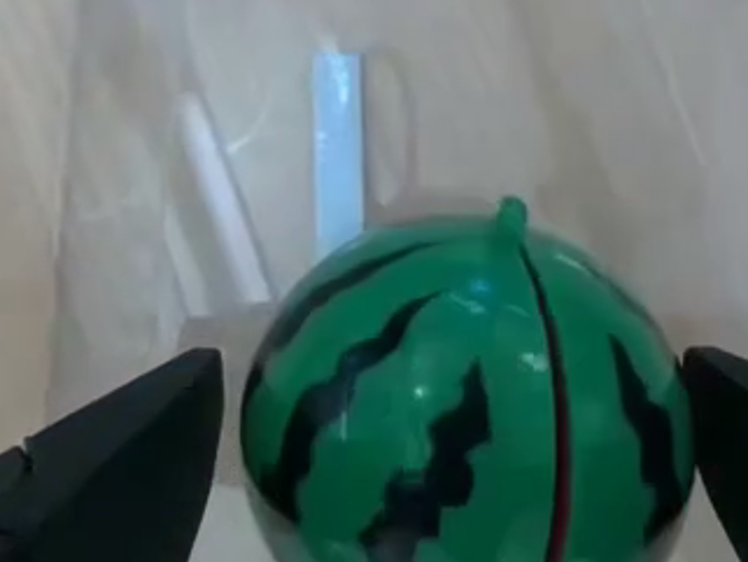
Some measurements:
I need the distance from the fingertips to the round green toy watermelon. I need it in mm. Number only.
27

